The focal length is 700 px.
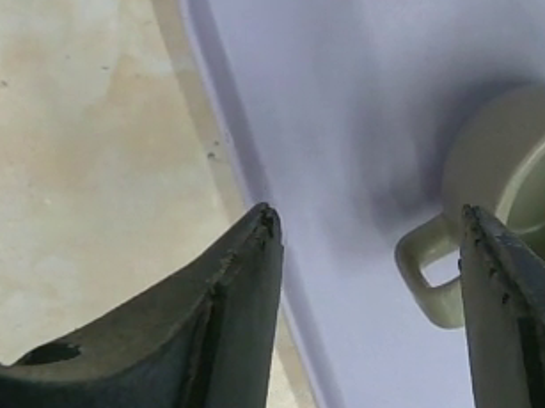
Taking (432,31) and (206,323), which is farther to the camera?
(432,31)

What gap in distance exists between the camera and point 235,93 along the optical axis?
0.197 m

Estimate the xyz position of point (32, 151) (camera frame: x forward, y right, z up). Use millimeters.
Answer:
(199, -65, 15)

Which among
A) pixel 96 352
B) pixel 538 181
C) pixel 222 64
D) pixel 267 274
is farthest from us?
pixel 538 181

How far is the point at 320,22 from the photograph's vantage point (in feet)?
0.637

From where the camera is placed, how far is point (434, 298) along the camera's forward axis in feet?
0.630

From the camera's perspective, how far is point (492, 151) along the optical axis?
0.180 meters

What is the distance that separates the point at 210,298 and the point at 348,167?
11.9cm

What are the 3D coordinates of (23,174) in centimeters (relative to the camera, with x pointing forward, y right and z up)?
(20.0, -6.7, 0.9)

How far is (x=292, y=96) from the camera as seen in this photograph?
0.200 meters

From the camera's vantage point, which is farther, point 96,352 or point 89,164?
point 89,164

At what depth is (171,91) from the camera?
7.79 inches

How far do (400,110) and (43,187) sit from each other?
10.4cm

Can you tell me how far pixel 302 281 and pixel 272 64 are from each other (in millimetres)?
69

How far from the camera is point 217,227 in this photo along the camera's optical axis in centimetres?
21.4

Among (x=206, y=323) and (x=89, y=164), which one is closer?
(x=206, y=323)

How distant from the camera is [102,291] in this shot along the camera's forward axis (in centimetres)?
21.5

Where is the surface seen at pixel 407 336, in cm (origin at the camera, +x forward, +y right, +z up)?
(23.4, 4.6, -4.4)

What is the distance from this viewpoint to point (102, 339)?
0.085 meters

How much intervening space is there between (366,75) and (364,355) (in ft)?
0.307

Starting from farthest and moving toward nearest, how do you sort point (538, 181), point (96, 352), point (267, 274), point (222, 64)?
point (538, 181) → point (222, 64) → point (267, 274) → point (96, 352)

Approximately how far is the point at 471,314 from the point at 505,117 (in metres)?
0.074

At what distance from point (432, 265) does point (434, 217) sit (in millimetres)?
15
